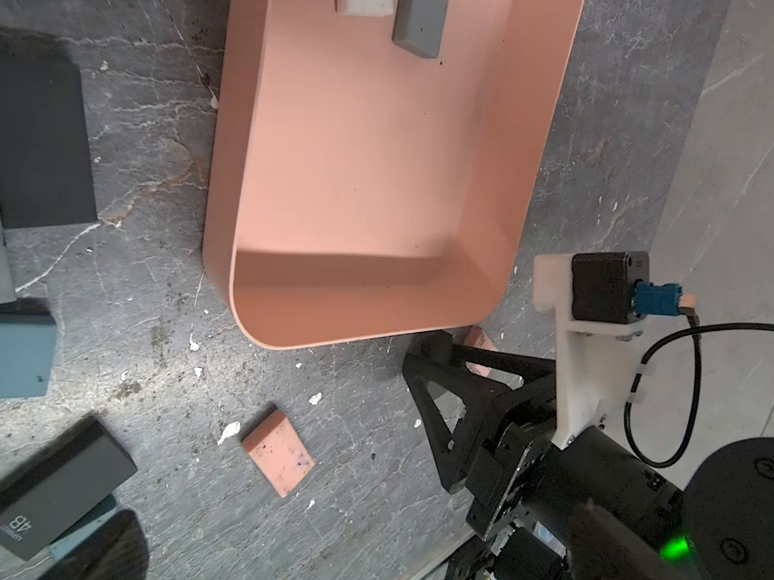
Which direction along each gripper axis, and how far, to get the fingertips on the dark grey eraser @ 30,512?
left 117 mm, down 47 mm and forward 43 mm

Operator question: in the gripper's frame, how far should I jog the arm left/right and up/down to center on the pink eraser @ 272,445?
left 44 mm and down 77 mm

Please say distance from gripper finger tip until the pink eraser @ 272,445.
136 mm

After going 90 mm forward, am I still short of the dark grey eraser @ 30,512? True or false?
false

